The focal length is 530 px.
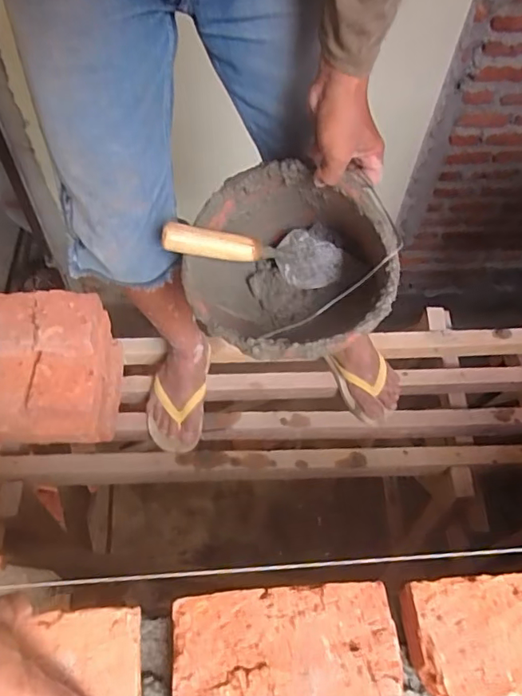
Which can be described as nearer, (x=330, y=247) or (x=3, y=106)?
(x=330, y=247)

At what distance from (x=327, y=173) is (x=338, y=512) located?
1.66 m

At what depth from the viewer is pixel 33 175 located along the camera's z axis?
182.5cm

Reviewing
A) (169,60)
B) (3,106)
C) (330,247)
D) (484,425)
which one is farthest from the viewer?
(3,106)

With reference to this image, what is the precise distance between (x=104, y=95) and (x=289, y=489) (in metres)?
1.74

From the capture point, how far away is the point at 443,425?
1.02 m

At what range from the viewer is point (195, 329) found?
3.081 feet

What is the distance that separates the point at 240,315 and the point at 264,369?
36.8 cm

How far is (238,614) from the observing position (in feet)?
1.55

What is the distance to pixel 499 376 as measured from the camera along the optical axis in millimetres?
1072

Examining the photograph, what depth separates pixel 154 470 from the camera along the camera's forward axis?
94.8cm

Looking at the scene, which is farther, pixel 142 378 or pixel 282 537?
pixel 282 537

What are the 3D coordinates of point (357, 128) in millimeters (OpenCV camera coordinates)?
(96, -216, 525)

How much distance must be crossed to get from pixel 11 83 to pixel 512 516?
7.450ft

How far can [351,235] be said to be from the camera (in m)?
0.70

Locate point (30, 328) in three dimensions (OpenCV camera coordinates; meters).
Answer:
(-0.368, -0.031, 0.851)

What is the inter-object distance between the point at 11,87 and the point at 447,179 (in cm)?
148.8

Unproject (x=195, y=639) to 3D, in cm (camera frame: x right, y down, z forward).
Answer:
(-5.7, 25.3, 46.2)

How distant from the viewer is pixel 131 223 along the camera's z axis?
647 millimetres

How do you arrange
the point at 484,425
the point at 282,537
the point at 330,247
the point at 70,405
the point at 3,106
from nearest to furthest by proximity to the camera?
the point at 330,247, the point at 70,405, the point at 484,425, the point at 3,106, the point at 282,537

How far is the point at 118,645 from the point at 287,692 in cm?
14.7

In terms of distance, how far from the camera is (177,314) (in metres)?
0.88

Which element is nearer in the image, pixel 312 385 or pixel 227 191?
pixel 227 191
